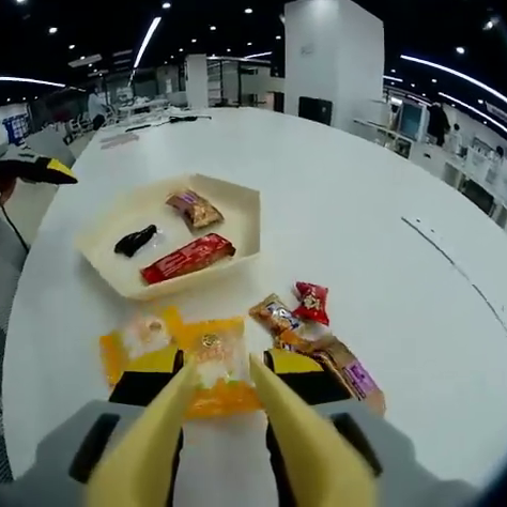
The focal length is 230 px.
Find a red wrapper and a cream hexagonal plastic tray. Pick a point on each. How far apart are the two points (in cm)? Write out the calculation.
Red wrapper: at (212, 247), depth ~ 21.3 cm
Cream hexagonal plastic tray: at (140, 208), depth ~ 29.5 cm
Difference in the image plane ~ 12.1 cm
Depth difference = 29.5 - 21.3 = 8.2 cm
Total distance = sqrt(difference in the image plane**2 + depth difference**2) = sqrt(12.1**2 + 8.2**2) = 14.6 cm
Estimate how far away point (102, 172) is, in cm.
45.6
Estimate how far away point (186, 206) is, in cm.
26.6
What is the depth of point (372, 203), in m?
0.33
